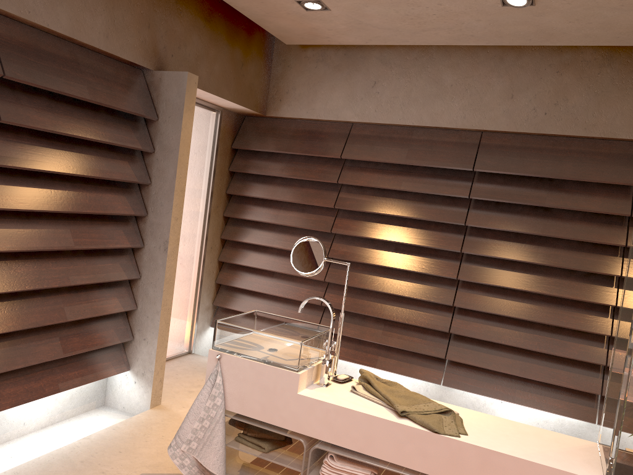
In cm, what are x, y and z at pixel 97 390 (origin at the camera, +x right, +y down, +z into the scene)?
(-134, 93, 335)

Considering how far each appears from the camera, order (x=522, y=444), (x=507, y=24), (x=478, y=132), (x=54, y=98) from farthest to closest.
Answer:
(x=478, y=132) > (x=507, y=24) > (x=54, y=98) > (x=522, y=444)

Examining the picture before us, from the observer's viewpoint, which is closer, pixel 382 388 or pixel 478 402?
pixel 382 388

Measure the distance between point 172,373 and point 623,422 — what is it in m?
3.04

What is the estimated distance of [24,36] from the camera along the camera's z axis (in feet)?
8.29

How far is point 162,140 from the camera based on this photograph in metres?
3.23

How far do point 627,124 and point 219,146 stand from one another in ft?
9.48

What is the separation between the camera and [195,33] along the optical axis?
3.55m

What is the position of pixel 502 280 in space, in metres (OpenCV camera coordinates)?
(1.26, 0.29, 3.70)

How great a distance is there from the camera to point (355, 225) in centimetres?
414

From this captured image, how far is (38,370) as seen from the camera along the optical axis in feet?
9.17

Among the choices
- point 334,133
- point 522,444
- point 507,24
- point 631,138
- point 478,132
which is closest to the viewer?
point 522,444

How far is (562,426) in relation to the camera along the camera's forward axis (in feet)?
12.1

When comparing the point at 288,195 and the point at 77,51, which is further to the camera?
the point at 288,195

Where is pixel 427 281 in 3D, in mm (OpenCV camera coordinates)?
(800, 314, 3955)

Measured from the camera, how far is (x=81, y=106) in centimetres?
283

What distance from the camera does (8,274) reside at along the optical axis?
2.53 meters

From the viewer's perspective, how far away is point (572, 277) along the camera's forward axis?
357cm

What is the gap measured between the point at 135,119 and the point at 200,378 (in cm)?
186

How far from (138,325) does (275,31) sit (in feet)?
7.18

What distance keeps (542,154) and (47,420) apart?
3434mm

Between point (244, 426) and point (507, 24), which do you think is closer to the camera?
point (244, 426)

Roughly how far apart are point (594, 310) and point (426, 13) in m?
2.13
